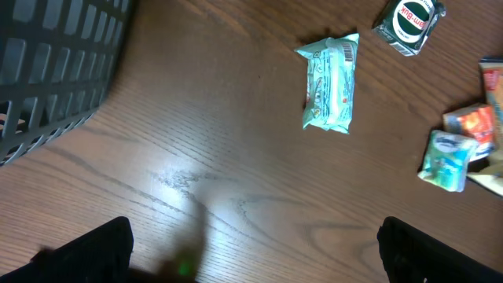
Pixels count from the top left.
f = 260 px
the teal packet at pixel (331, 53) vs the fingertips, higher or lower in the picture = higher
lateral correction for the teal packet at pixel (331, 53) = right
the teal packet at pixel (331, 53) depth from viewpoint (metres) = 0.300
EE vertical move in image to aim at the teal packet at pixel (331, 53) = up
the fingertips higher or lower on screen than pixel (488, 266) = higher
